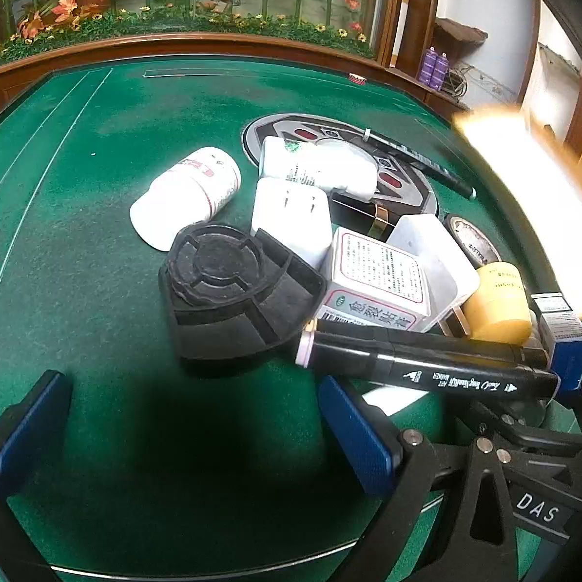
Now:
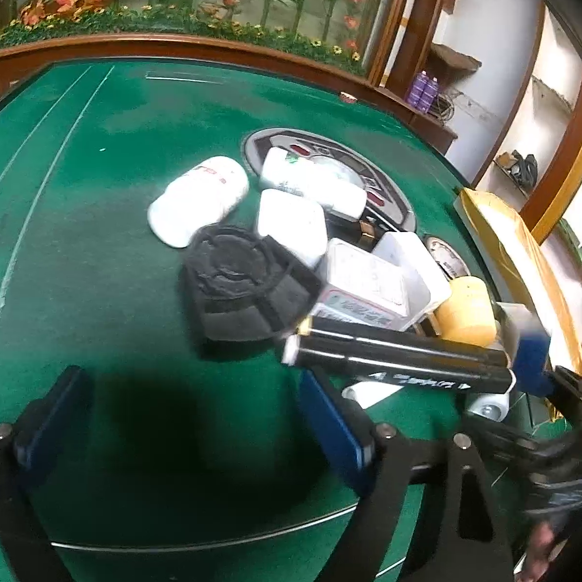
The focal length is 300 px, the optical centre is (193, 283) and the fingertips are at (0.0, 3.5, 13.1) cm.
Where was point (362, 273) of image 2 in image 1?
[374, 266]
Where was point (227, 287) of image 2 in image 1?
[210, 295]
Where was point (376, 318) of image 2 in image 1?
[392, 319]
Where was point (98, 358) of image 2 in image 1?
[84, 374]
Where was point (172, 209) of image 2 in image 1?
[156, 209]
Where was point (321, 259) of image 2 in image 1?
[326, 252]
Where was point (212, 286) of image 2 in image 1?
[192, 294]
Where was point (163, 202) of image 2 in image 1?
[143, 202]
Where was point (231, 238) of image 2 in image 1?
[217, 236]
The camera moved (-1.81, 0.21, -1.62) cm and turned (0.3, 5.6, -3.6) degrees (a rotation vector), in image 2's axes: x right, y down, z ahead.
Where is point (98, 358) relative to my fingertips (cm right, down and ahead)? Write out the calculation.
In image 1: (84, 374)
Lens distortion: significant, but it mostly cancels in the depth
With the camera's turn undone = (84, 374) rotated by (-0.3, -5.6, 3.6) degrees = (43, 371)
Disparity in x = 43 − 98 = -55 px
Pixels from centre = 43 − 193 = -150 px
Depth = (focal length × move right − pixels from centre × move ahead) ÷ disparity = (300 × (-1.81) − (-150) × (-1.62)) ÷ (-55) = (-543 − 243) ÷ (-55) = -786 ÷ (-55) = 14.3 cm
Right of the camera ≈ -4.8 cm
Down from the camera ≈ 3.8 cm
Offset = (right, down, depth) − fingertips = (-4.8, 3.8, 14.3) − (0.0, 3.5, 13.1) = (-4.8, 0.3, 1.2) cm
Is that point where the fingertips would close? maybe
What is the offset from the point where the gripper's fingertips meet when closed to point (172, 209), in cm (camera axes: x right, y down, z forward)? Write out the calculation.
In image 1: (156, 209)
Lens distortion: small
With the camera's turn undone = (156, 209) rotated by (-0.3, -5.6, 3.6) degrees = (131, 206)
Disparity in x = 131 − 172 = -41 px
Pixels from centre = 131 − 193 = -62 px
Depth = (focal length × move right − pixels from centre × move ahead) ÷ disparity = (300 × (-1.81) − (-62) × (-1.62)) ÷ (-41) = (-543 − 100.44) ÷ (-41) = -643.44 ÷ (-41) = 15.7 cm
Right of the camera = (x − centre x) × depth ÷ focal length = (172 − 193) × 15.7 ÷ 300 = -1.1 cm
Down from the camera = (y − centre y) × depth ÷ focal length = (209 − 283) × 15.7 ÷ 300 = -3.9 cm
Offset = (right, down, depth) − fingertips = (-1.1, -3.9, 15.7) − (0.0, 3.5, 13.1) = (-1.1, -7.4, 2.6) cm
Is that point where the fingertips would close? no
